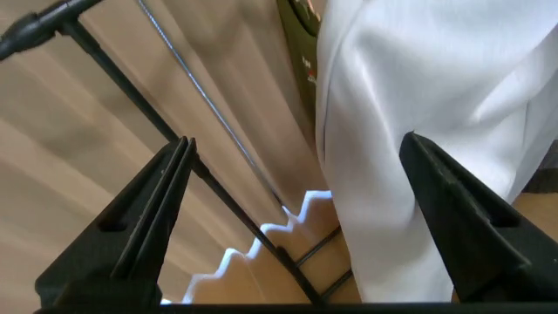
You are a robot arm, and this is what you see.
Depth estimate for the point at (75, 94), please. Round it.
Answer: Around 24 inches.
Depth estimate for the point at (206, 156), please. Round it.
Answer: Around 34 inches.
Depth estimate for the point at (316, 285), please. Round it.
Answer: Around 44 inches.
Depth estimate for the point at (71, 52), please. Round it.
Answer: Around 22 inches.
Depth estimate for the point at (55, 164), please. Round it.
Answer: Around 26 inches.
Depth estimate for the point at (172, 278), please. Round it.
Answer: Around 45 inches.
